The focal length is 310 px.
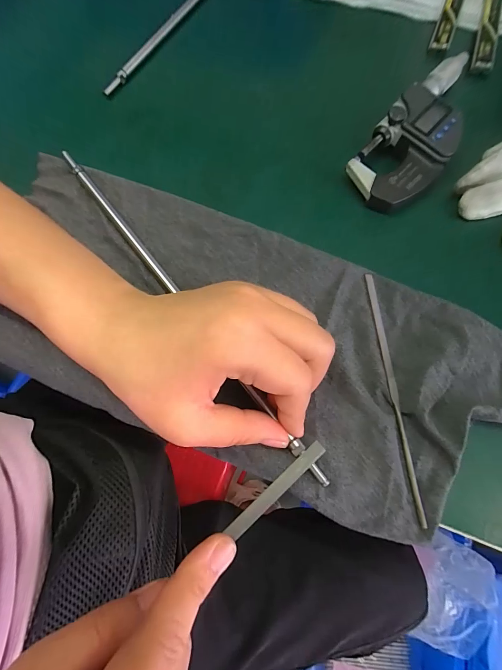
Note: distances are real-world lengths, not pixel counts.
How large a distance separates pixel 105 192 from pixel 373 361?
0.215 metres

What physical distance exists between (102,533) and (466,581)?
555mm

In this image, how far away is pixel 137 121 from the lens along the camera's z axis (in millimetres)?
522

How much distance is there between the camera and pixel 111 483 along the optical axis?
0.841 ft

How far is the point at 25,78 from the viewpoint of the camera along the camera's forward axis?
0.396 meters

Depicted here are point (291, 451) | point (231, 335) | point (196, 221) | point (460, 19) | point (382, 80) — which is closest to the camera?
point (231, 335)

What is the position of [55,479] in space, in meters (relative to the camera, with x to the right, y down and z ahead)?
(-0.163, 0.120, 0.260)

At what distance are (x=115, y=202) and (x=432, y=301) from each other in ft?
0.727

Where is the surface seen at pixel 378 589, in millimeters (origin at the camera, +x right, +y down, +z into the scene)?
(133, 266, 327)

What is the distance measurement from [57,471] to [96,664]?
7.16 inches

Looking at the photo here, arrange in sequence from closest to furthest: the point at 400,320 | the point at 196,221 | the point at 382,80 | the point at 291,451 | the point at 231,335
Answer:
the point at 231,335, the point at 291,451, the point at 400,320, the point at 196,221, the point at 382,80

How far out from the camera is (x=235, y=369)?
126 mm

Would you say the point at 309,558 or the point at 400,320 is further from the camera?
the point at 309,558

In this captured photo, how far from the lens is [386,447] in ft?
0.533

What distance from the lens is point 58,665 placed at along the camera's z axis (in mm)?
116

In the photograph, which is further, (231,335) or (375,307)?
(375,307)

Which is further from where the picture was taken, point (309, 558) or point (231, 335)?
point (309, 558)

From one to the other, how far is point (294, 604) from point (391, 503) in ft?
0.811

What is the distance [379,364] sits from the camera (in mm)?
179

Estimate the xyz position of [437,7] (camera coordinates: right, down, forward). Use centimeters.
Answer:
(17.1, -30.0, 28.6)

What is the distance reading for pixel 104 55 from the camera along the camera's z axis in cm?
45.9

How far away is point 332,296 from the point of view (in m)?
0.194

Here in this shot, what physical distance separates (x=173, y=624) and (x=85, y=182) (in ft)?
0.843
